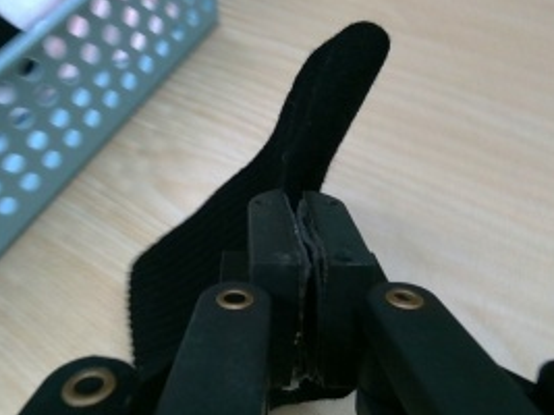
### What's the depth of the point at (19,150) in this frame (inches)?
Somewhere near 7.6 in.

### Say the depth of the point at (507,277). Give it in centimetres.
The camera is 20.5 cm from the point at (507,277).

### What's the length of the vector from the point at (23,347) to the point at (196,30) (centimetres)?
It comes to 20.0 cm.

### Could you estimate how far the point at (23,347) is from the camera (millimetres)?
Its depth is about 193 mm.

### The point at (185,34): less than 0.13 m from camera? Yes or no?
no

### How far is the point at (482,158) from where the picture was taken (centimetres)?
Approximately 23.7 cm.

